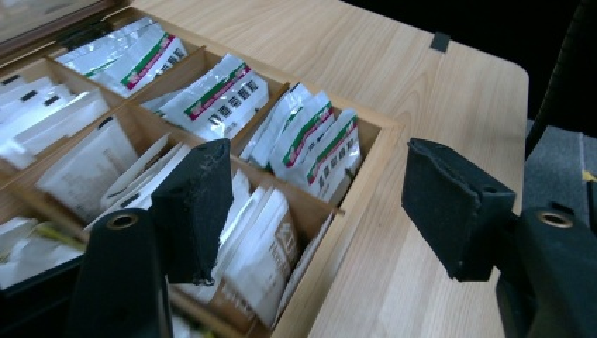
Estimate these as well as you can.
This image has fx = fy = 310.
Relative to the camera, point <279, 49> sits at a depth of 35.6 cm.
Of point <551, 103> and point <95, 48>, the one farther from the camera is point <551, 103>.
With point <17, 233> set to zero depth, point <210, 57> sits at 8.9 cm.
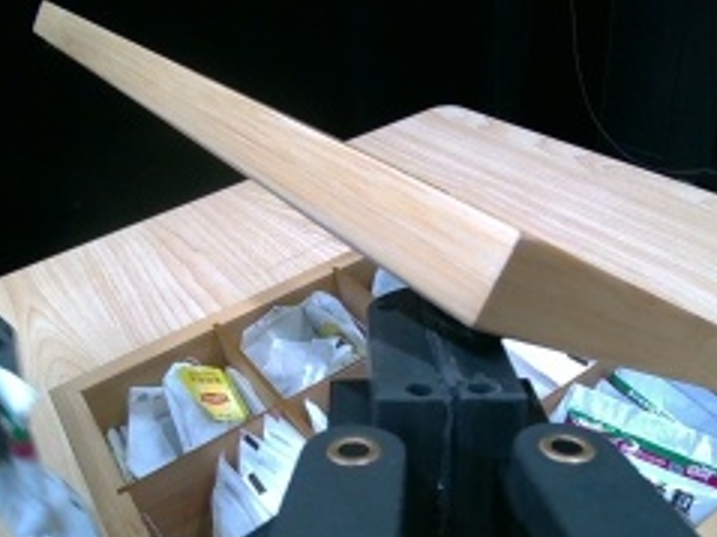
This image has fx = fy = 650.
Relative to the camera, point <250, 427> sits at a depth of 25.9 cm.
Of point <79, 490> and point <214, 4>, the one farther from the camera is point <214, 4>.
